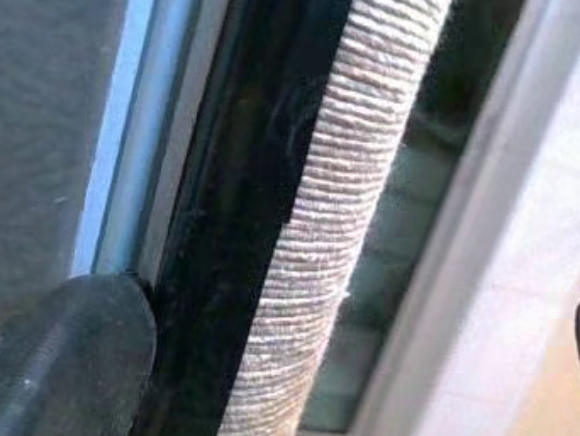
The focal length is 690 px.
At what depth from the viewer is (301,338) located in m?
0.107

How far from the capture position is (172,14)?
87mm

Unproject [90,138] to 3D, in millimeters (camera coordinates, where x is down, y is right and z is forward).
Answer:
(-11, -27, 96)

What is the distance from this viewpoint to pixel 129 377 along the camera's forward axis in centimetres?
8.7

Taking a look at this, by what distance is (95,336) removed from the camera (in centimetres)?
7.9

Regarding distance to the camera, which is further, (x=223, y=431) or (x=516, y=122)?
(x=516, y=122)

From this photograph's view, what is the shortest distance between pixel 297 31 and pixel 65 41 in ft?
0.094

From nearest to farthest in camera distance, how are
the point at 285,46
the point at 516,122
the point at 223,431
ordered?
the point at 285,46 → the point at 223,431 → the point at 516,122

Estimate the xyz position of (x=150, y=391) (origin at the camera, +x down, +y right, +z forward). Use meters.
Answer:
(0.025, -0.020, 0.098)

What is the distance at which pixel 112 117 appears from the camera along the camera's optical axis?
9.3 cm

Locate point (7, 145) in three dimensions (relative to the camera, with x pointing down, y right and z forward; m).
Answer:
(-0.009, -0.037, 0.092)

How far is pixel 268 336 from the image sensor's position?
103 mm

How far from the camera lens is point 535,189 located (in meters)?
1.032

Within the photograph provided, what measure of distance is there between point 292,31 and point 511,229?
1020 mm

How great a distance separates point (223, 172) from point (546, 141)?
3.291ft

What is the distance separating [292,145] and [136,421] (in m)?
0.046

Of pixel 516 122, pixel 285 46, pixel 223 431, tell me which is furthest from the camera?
pixel 516 122

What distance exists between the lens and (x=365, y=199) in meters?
0.102

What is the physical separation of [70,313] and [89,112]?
27mm

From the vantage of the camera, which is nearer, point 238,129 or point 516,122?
point 238,129

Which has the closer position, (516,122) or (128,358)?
(128,358)

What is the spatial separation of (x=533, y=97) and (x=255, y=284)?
3.327ft

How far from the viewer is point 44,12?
0.086 m
